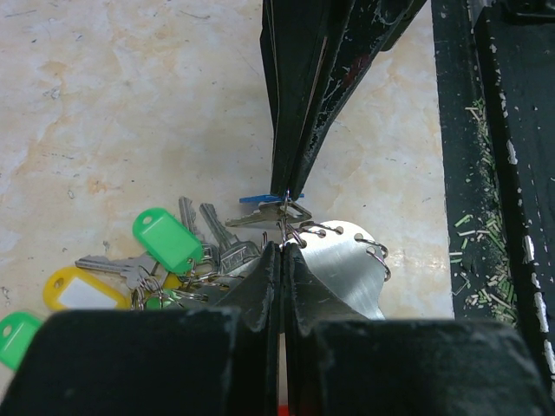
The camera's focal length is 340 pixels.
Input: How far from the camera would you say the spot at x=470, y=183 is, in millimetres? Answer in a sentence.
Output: Measured from the camera, the spot at x=470, y=183 is 221 mm away.
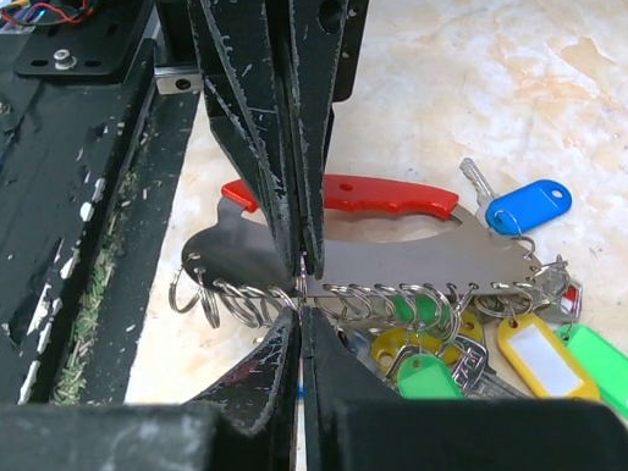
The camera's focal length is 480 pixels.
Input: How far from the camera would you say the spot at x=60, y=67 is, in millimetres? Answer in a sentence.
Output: Measured from the camera, the spot at x=60, y=67 is 303 mm away.
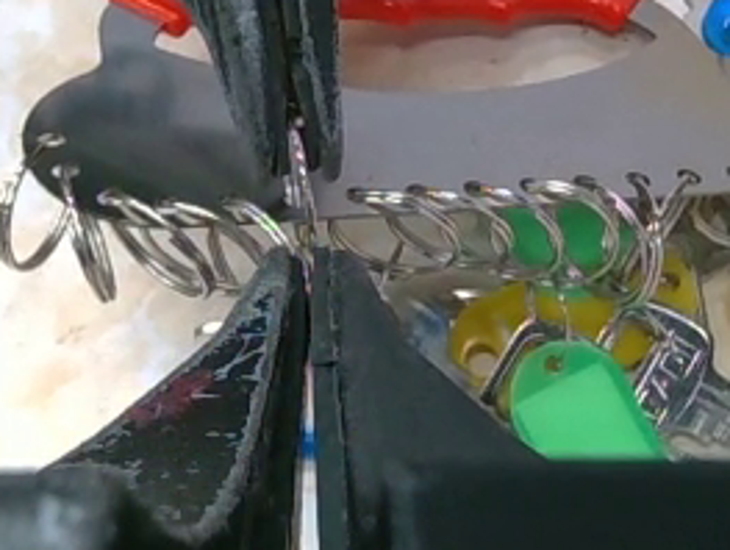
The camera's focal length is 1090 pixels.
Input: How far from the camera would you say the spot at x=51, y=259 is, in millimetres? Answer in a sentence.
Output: Measured from the camera, the spot at x=51, y=259 is 221 mm away.
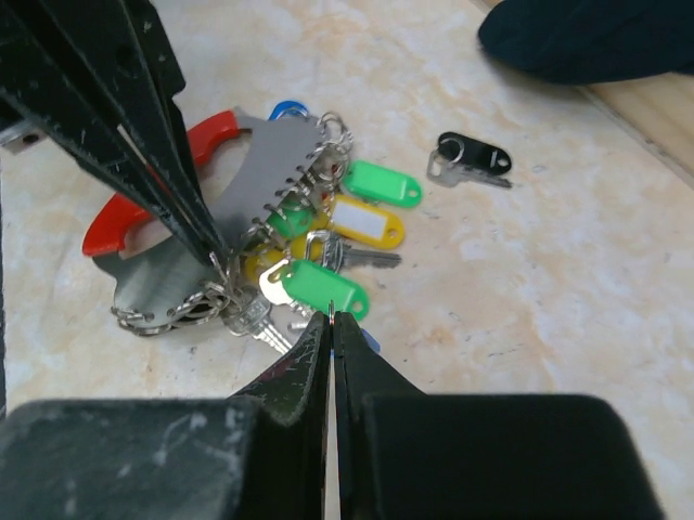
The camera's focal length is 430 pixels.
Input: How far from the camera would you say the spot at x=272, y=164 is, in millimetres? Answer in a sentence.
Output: Measured from the camera, the spot at x=272, y=164 is 226 mm away.
